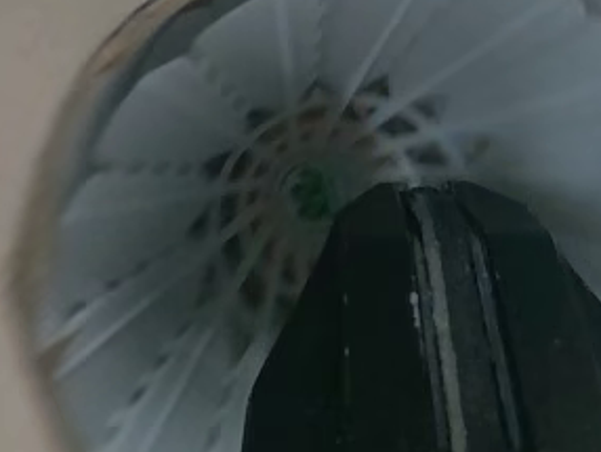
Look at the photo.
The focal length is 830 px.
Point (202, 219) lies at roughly 11.3 centimetres from the camera.
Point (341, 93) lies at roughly 10.9 centimetres from the camera.
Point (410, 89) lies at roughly 10.4 centimetres from the camera.
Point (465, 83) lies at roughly 9.8 centimetres from the camera.
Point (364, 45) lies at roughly 9.8 centimetres from the camera.
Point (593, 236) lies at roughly 9.7 centimetres from the camera.
